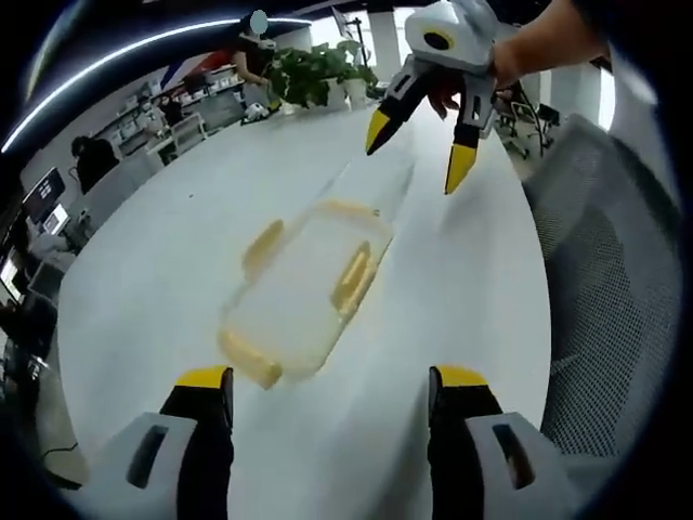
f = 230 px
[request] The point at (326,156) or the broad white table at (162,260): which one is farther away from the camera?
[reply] point at (326,156)
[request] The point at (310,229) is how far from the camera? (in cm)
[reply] 25.6
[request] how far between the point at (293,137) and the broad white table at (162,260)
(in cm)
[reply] 43.1
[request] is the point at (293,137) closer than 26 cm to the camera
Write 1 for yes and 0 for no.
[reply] 0
